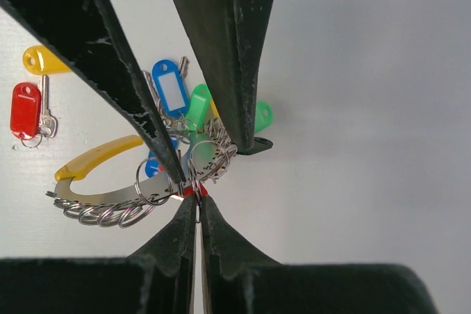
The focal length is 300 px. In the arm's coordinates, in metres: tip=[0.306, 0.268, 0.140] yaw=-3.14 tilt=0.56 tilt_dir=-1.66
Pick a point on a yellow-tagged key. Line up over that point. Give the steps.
Yellow-tagged key: at (42, 62)
Going straight down, the gripper lands at: (190, 137)
Gap right in the image: about -0.119 m
Gap up in the image: about 0.065 m
Image right, in the arm's axes = (cos(yaw), sin(yaw)) = (cos(-3.14), sin(-3.14)) = (-1.000, -0.002)
Image up, in the arm's axes = (-sin(yaw), cos(yaw)) = (0.002, -1.000)
Move = gap right * image right + gap up * image up = -0.119 * (-1.000, -0.002) + 0.065 * (0.002, -1.000) = (0.119, -0.065) m
Goal = tip + move = (0.306, 0.268) + (0.119, -0.065) = (0.425, 0.203) m
Length of the move = sqrt(0.119^2 + (-0.065)^2) = 0.136 m
Already lined up (within 0.02 m)? 0.136 >= 0.02, so no
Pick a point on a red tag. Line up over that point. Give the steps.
Red tag: at (26, 97)
Going straight down, the gripper lands at: (190, 137)
Gap right in the image: about -0.136 m
Gap up in the image: about 0.037 m
Image right, in the arm's axes = (cos(yaw), sin(yaw)) = (cos(-3.14), sin(-3.14)) = (-1.000, -0.002)
Image up, in the arm's axes = (-sin(yaw), cos(yaw)) = (0.002, -1.000)
Move = gap right * image right + gap up * image up = -0.136 * (-1.000, -0.002) + 0.037 * (0.002, -1.000) = (0.136, -0.037) m
Goal = tip + move = (0.306, 0.268) + (0.136, -0.037) = (0.442, 0.231) m
Length of the move = sqrt(0.136^2 + (-0.037)^2) = 0.141 m
Already lined up (within 0.02 m)? 0.141 >= 0.02, so no
